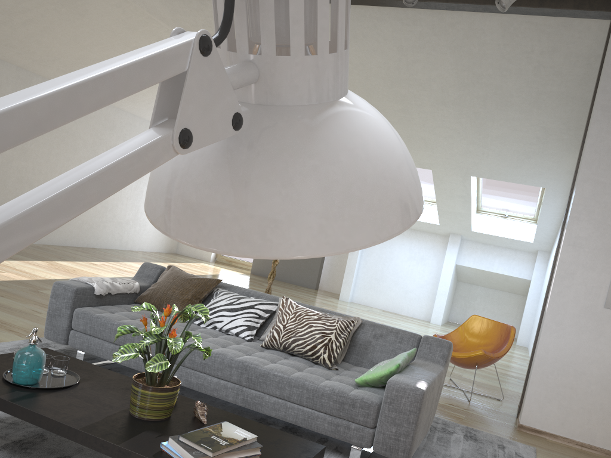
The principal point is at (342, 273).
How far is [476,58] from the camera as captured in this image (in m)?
5.59

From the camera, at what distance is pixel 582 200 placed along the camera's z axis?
4.10 meters

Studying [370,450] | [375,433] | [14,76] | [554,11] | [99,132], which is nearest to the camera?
[375,433]

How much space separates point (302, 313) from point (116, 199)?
8672mm

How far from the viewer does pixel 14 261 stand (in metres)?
7.03

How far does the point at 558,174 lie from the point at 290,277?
20.4 ft

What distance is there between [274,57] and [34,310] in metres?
5.26

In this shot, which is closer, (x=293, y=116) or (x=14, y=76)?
(x=293, y=116)

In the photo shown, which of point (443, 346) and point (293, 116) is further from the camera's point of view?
point (443, 346)

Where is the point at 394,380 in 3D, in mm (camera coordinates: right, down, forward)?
(270, 561, 2752)

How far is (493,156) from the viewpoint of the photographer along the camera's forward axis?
7124 mm

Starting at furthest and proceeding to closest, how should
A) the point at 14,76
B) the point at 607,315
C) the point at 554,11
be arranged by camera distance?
the point at 14,76 → the point at 554,11 → the point at 607,315

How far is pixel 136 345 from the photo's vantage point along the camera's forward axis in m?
2.17

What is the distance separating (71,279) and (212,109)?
12.6ft

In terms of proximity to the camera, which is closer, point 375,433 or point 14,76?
point 375,433

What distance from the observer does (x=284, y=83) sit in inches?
9.8

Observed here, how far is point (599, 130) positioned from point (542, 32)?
1529mm

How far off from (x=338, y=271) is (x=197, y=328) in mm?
8041

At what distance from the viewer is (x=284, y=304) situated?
139 inches

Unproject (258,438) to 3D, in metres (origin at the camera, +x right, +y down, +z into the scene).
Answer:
(-0.35, 0.68, 2.18)

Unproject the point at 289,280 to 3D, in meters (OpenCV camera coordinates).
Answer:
(-1.15, 0.17, 11.60)

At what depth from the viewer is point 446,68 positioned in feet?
19.3

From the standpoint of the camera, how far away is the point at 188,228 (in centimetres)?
25
